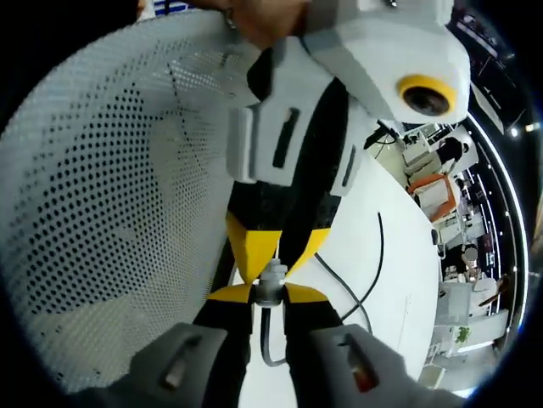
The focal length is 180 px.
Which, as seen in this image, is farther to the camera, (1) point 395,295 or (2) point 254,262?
(1) point 395,295

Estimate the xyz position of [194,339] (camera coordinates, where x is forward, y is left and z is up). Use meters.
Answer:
(0.047, 0.028, -0.049)

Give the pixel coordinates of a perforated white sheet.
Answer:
[103, 170]

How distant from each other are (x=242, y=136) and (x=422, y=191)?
9.392ft

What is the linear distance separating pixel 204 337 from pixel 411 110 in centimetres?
13.5

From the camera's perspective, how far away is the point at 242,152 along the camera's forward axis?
6.4cm

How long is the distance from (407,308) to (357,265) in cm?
35.3

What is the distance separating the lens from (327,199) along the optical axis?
0.103m

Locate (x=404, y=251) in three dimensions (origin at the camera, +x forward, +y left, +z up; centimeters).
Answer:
(46.3, -44.0, -15.1)

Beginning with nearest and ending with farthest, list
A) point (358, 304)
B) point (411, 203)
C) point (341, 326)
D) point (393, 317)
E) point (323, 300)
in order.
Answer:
point (341, 326) < point (323, 300) < point (358, 304) < point (393, 317) < point (411, 203)

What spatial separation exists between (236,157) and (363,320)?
0.415 meters

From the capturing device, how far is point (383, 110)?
7.5 centimetres

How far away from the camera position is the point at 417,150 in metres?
2.948

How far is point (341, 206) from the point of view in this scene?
0.367 meters

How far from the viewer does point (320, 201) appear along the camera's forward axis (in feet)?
0.329

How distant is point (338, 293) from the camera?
290mm

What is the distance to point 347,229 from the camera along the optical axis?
0.352 meters

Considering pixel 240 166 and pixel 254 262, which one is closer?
pixel 240 166
